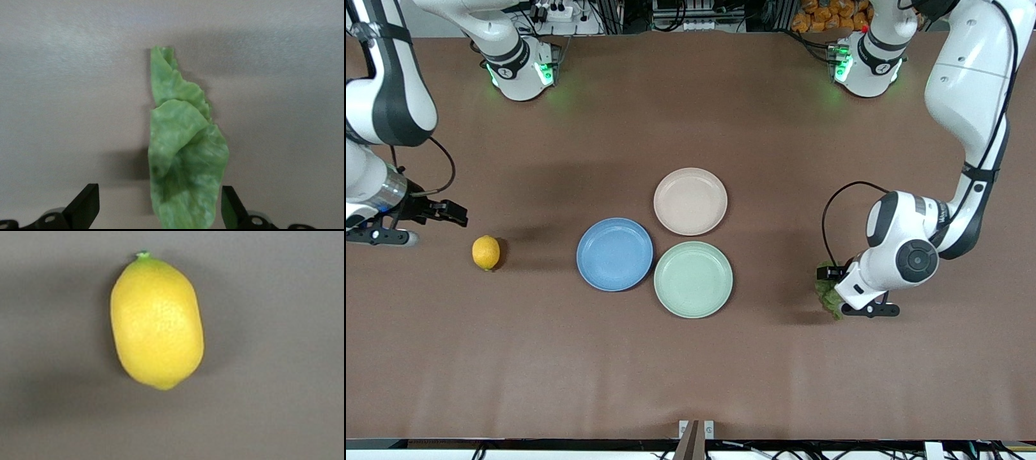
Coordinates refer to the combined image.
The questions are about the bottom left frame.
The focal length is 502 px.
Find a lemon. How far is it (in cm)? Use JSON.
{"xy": [155, 320], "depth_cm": 30.8}
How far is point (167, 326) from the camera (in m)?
0.31
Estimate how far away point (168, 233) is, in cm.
35.4
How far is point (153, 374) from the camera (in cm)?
31.5
